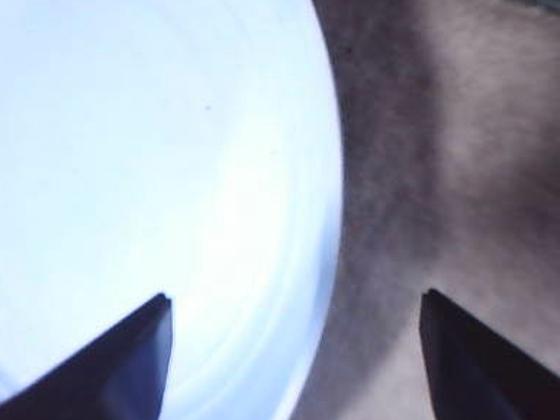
Prompt: Based on this photo, what's the distance between point column 424, row 243 and point column 211, row 374?
1) 7 cm
2) 4 cm
3) 10 cm
4) 16 cm
Response: 1)

Prompt: what depth is point column 453, row 54 at
1) 14 cm
2) 26 cm
Response: 1)

Prompt: For point column 472, row 231 and point column 38, row 146, whose distance to the camera is larger?
1) point column 472, row 231
2) point column 38, row 146
Response: 2)

